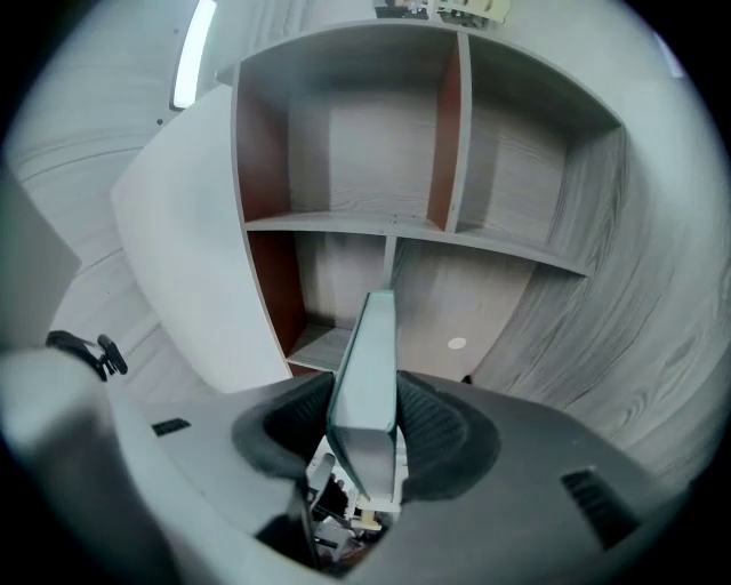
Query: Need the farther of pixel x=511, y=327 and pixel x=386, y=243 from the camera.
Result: pixel x=511, y=327
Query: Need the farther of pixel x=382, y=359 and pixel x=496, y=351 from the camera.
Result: pixel x=496, y=351
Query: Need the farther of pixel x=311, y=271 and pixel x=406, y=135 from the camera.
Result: pixel x=311, y=271
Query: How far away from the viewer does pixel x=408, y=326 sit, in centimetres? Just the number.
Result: 42.7
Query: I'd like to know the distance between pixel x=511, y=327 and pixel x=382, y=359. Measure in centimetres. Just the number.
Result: 43.7
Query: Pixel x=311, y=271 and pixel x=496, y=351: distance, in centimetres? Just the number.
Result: 53.2
